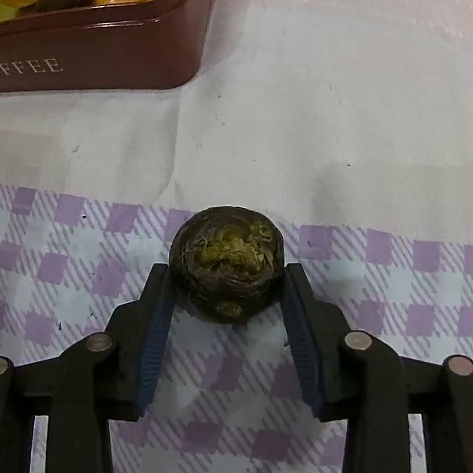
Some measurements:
Q: hey which is further back, the tin at (112, 52) or the dark wrinkled fruit at (228, 274)
A: The tin.
Q: Could you tell me whether the dark wrinkled fruit at (228, 274) would fit into a gap 2 cm wide? True or false?
A: False.
